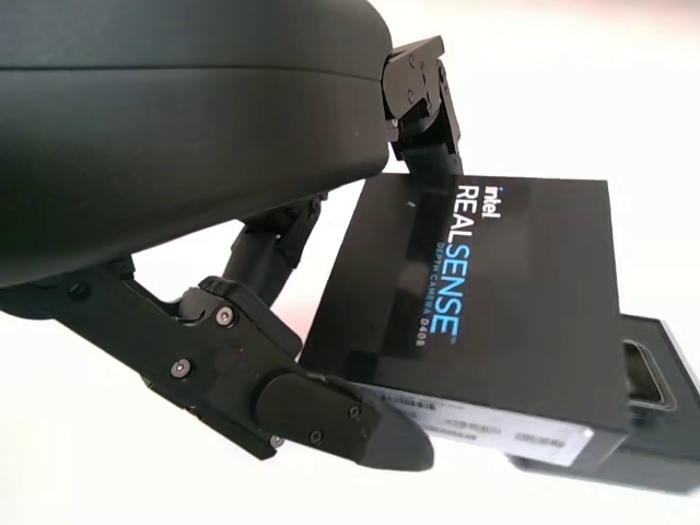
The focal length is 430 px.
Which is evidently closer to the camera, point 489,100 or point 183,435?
point 183,435

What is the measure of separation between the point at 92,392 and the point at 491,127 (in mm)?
334

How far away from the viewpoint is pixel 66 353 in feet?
0.89

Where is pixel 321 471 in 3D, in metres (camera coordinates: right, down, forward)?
(-0.014, 0.110, 0.220)

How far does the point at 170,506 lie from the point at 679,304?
308 mm

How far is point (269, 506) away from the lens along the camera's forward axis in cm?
21.3

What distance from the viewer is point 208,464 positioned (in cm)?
23.2

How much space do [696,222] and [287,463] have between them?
1.008ft

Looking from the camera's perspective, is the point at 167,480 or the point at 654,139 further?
the point at 654,139

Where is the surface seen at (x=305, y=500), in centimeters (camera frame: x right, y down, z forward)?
(-2.2, 12.0, 21.2)

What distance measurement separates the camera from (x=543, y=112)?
0.35 meters

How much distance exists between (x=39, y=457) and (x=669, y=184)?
447 mm

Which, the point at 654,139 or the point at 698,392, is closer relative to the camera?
the point at 698,392

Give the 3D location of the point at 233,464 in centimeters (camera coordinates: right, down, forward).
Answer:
(-6.2, 11.1, 23.0)

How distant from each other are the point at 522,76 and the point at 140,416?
0.40m

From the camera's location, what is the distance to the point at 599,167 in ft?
1.04

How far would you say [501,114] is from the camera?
1.135ft

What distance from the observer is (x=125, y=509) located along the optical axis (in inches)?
8.77

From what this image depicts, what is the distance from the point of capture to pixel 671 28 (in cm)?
36.3

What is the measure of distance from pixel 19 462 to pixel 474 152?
34.6cm

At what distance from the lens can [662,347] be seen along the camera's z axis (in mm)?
220
